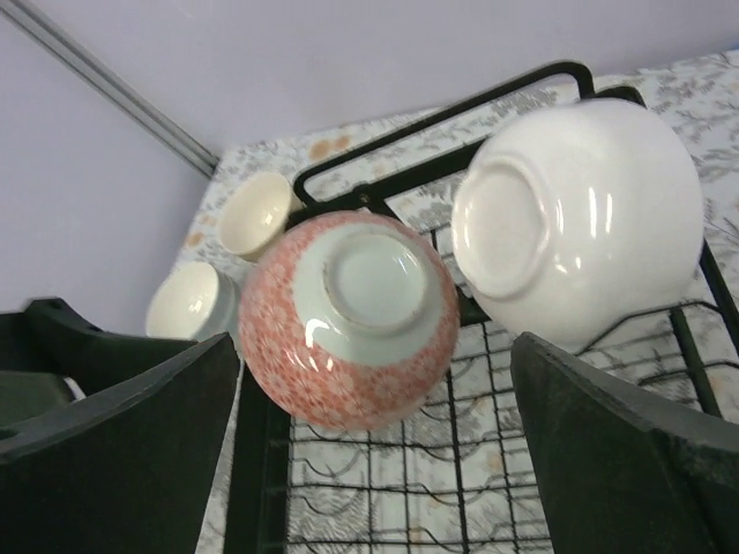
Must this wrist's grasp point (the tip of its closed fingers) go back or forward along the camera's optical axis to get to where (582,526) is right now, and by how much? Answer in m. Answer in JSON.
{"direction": "back", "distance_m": 0.051}

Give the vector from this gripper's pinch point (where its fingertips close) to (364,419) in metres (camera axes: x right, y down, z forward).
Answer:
(-0.003, 0.045, 0.077)

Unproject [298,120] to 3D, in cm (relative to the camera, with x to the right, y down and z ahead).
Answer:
(-11.0, -24.3, 77.8)

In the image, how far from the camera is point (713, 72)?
0.491m

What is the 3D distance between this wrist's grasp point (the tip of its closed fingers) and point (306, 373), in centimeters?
7.6

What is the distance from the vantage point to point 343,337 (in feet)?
0.692

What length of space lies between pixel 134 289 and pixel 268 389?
681mm

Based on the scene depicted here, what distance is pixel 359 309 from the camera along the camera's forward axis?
0.212 metres

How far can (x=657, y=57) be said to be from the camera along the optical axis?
1.727 feet

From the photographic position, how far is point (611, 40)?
0.524 metres

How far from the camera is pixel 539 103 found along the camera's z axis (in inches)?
23.09

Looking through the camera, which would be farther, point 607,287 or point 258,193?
point 258,193

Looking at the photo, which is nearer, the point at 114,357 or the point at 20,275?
the point at 114,357

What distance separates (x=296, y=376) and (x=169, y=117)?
77.2 cm

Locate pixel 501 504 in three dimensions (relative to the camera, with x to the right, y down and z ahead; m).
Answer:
(0.109, 0.189, 0.408)

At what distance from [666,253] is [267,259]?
0.549 feet

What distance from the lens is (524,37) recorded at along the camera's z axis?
548 mm

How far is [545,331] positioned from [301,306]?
0.101m

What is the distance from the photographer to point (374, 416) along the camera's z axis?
0.225m

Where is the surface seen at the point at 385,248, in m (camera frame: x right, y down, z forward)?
(0.007, -0.013, 0.224)

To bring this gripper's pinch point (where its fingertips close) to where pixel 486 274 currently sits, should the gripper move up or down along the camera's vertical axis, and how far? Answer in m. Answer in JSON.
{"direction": "up", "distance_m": 0.021}

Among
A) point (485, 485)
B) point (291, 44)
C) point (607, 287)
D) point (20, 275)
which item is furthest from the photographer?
point (20, 275)

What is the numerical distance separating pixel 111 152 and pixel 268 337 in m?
0.713

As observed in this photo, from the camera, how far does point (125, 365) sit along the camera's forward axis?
26.6cm

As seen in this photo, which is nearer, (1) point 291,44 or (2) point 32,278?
(1) point 291,44

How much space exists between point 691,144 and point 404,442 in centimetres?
39.4

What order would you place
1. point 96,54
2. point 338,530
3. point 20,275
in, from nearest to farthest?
point 338,530 < point 20,275 < point 96,54
